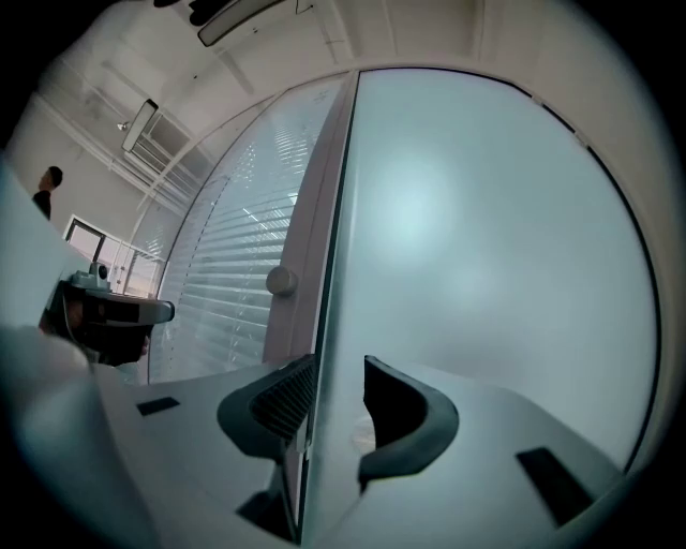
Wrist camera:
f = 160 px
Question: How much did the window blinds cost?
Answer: The photo can't show what the blinds cost.

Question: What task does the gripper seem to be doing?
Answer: Possibly opening or closing a frosted door

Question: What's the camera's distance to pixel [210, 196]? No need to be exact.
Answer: 33 cm

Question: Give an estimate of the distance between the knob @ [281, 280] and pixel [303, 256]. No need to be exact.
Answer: 3 cm

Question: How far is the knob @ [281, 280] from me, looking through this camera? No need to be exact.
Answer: 16 cm

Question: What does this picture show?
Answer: A fisheye view past two dark-tipped gripper jaws shows a large pale frosted panel, a window with horizontal blinds, and a person in dark clothing off to the left in a white-walled room.

